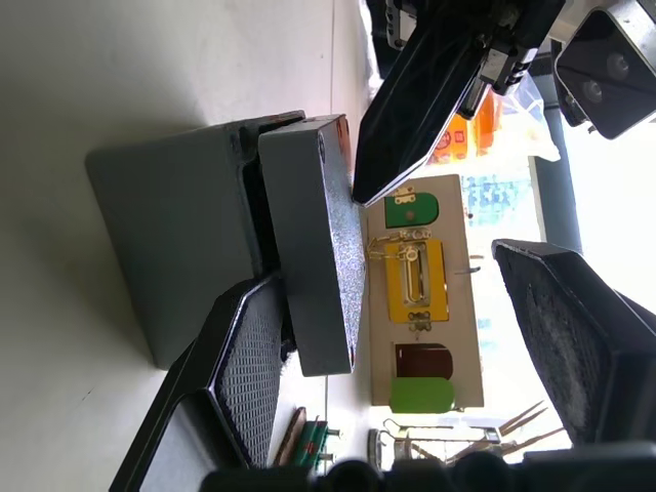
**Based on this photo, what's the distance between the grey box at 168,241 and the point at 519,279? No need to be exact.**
I get 8 centimeters.

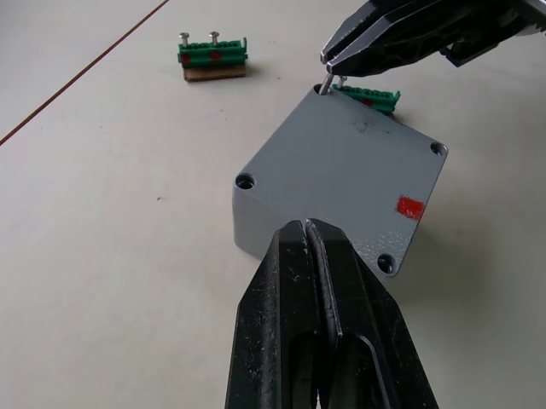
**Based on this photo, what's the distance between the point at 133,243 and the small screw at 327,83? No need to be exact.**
I get 13 centimeters.

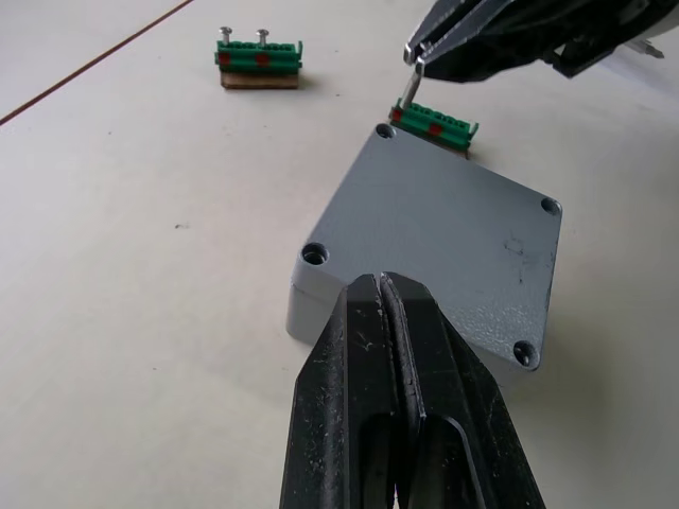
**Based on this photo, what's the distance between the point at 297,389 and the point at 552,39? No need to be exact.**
I get 14 centimeters.

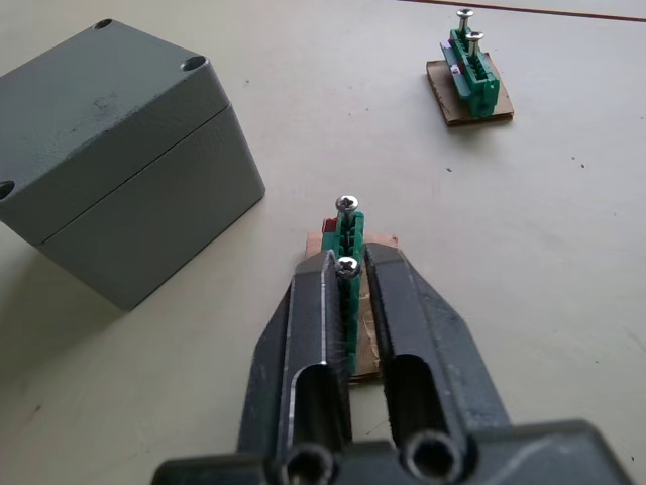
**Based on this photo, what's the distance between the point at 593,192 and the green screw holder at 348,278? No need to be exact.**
I get 9 centimeters.

